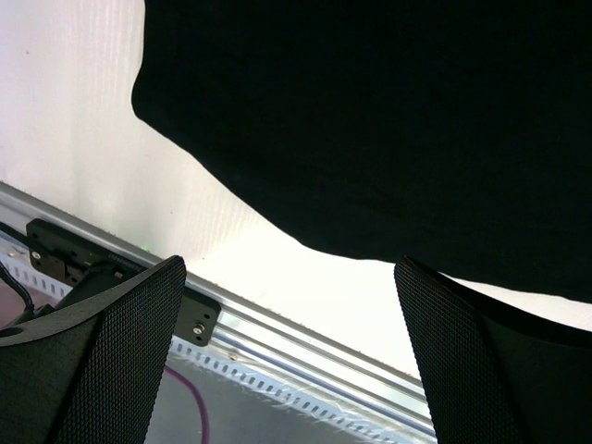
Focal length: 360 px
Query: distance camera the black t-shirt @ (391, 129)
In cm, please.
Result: 21.2
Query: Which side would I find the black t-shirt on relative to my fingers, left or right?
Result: right
